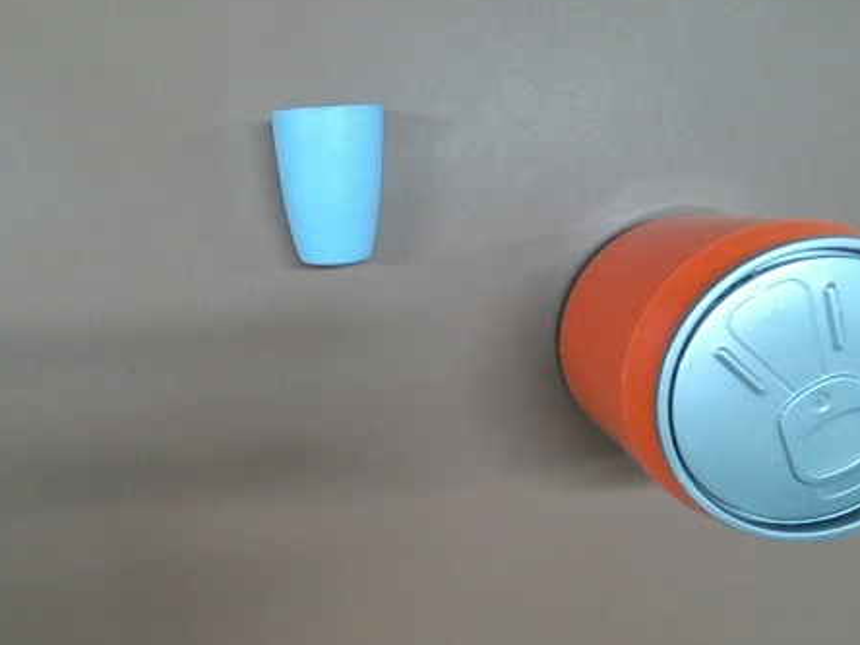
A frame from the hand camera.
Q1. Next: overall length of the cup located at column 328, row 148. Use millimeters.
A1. The estimated length of the cup located at column 328, row 148 is 106 mm.

